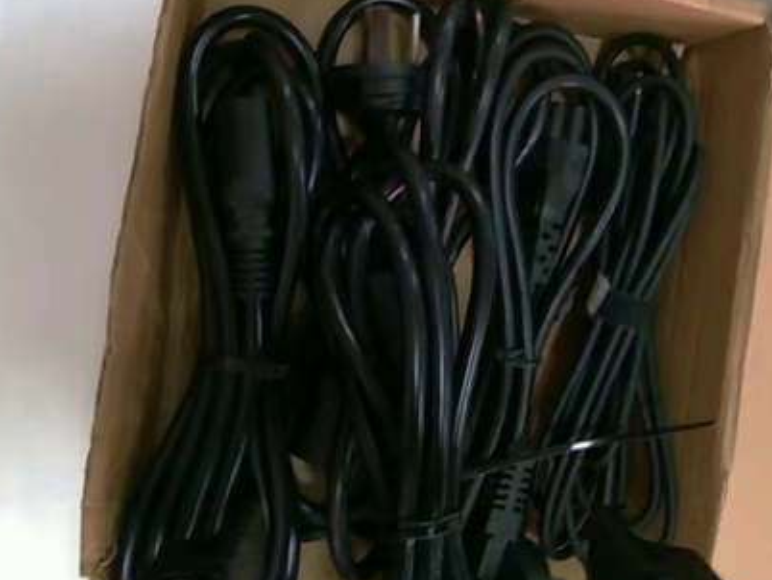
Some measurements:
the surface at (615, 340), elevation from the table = 2.9 cm.
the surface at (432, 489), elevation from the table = 5.8 cm.
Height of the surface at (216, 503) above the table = 3.0 cm.
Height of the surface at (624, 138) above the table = 2.8 cm.
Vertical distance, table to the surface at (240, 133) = 2.8 cm.
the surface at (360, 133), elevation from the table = 1.8 cm.
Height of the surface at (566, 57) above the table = 2.5 cm.
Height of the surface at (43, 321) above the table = 0.0 cm.
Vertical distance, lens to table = 24.6 cm.
